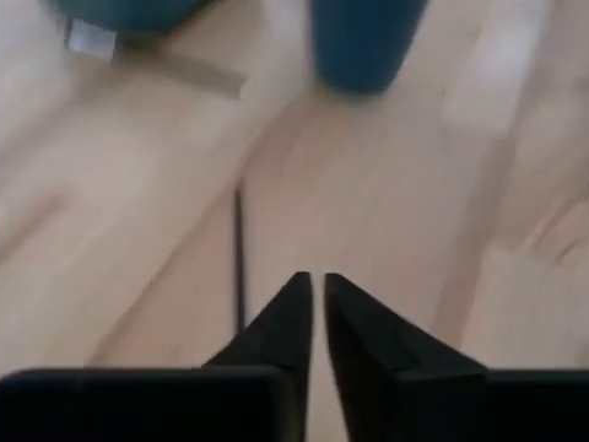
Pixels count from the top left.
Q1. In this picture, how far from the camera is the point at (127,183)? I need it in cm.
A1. ~22.3 centimetres

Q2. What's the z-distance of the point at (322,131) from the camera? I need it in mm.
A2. ~252 millimetres

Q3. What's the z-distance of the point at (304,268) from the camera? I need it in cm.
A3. ~19.7 centimetres

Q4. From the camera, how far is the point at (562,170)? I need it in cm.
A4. ~24.0 centimetres

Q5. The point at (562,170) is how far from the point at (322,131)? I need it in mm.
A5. ~146 millimetres

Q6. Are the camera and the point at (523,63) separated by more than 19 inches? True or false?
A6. false

